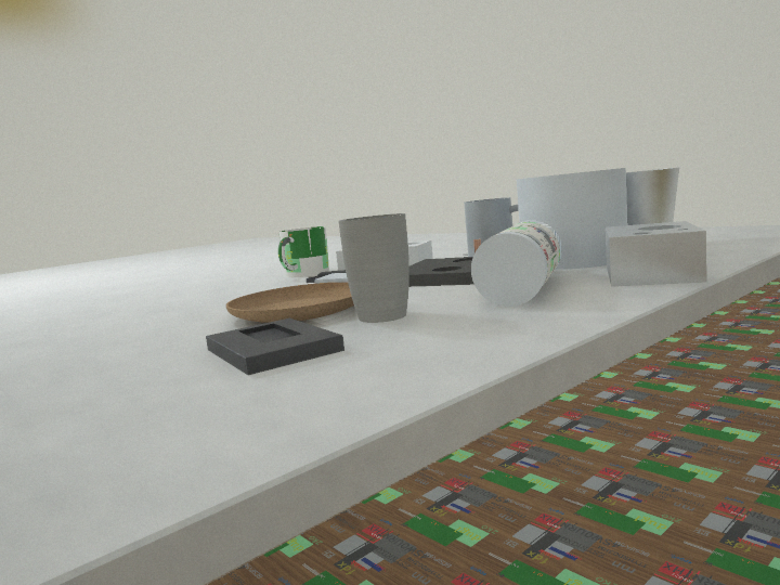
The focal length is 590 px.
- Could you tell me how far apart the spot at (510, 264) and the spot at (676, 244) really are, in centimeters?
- Roughly 16.5 cm.
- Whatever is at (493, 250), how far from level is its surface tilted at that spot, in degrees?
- Roughly 90°.
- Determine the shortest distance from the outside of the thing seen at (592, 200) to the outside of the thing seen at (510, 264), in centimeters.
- Roughly 0.6 cm.
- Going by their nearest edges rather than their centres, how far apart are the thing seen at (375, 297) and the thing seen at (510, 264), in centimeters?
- Roughly 5.7 cm.
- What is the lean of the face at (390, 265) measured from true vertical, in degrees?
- Roughly 4°.
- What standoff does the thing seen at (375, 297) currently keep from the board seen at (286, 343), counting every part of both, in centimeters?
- Roughly 5.5 cm.
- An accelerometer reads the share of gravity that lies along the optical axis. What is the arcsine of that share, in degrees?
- Roughly 10°.
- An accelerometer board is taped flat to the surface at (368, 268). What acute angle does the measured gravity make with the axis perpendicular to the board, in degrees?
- Roughly 86°.
